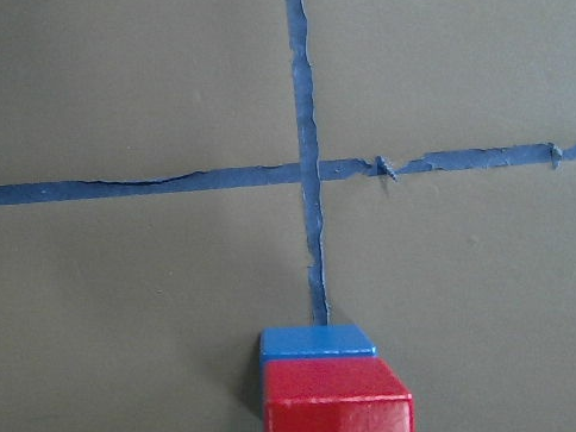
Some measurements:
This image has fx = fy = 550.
point (x=114, y=145) z distance from camera (mm): 276
point (x=183, y=262) camera range (mm): 278
point (x=314, y=112) z distance from camera (mm): 282
